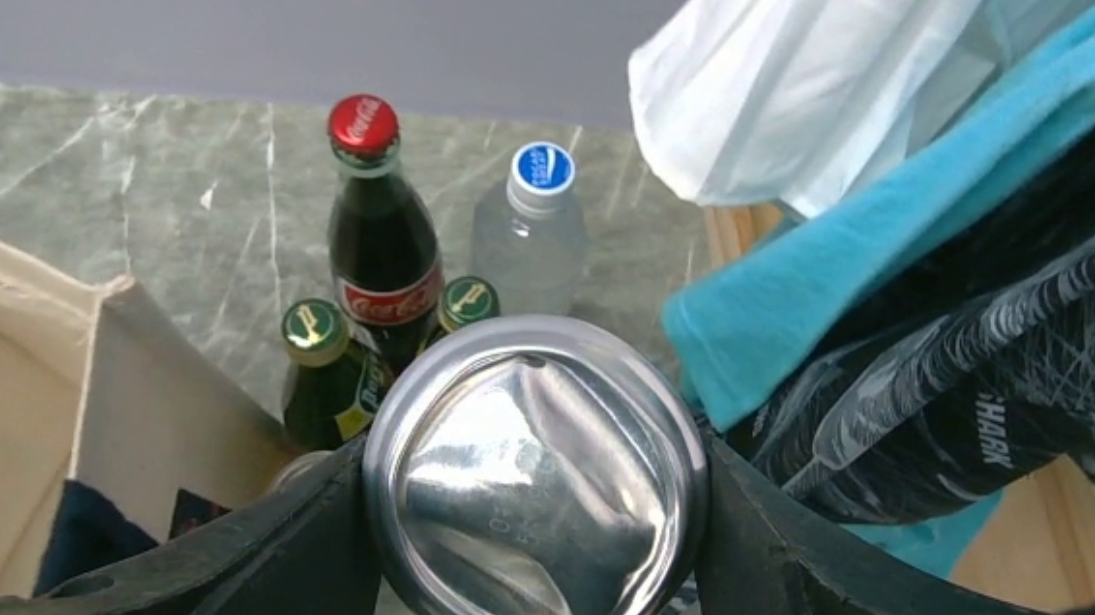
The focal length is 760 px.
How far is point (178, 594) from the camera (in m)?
0.073
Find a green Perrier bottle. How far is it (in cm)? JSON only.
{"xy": [339, 381], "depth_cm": 36.2}
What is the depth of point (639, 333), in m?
0.555
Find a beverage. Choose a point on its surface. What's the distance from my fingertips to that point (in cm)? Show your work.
Where the fingertips would meet: pixel (538, 451), depth ≈ 14.9 cm
Beverage: pixel (382, 234), depth ≈ 35.3 cm
Forward = object depth - fingertip depth = 35.3 - 14.9 = 20.4 cm
Right of the fingertips ≈ -8.0 cm
Down from the fingertips ≈ -7.5 cm
Distance = sqrt(forward^2 + right^2 + down^2) = sqrt(20.4^2 + (-8.0)^2 + (-7.5)^2) = 23.2 cm
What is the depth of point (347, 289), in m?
0.388
